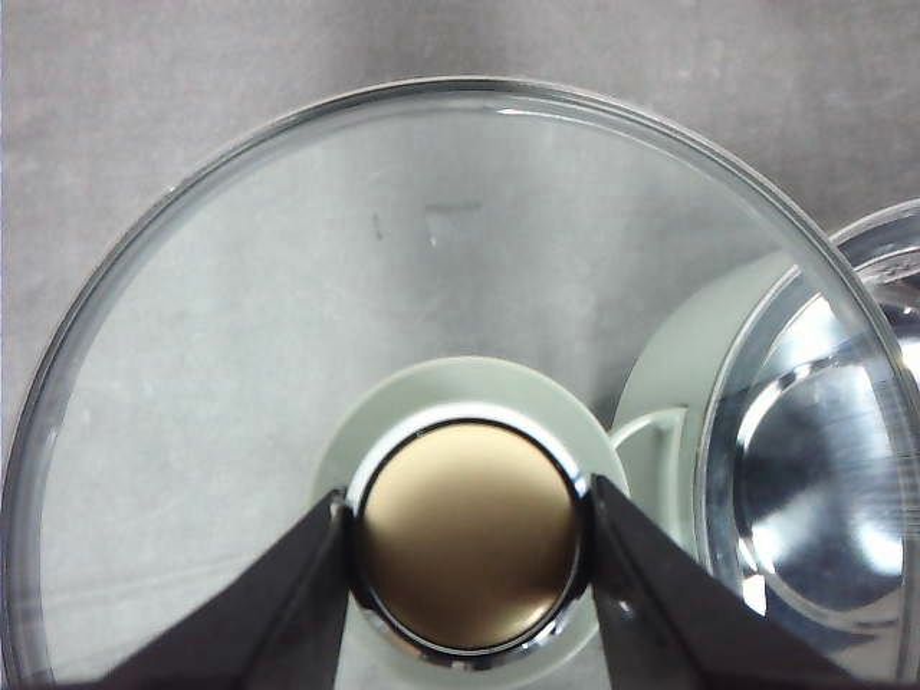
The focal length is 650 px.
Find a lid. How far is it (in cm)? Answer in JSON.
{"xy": [400, 226], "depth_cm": 38.6}
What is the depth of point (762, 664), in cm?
6.3
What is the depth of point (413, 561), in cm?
9.5
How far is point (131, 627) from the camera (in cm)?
35.0
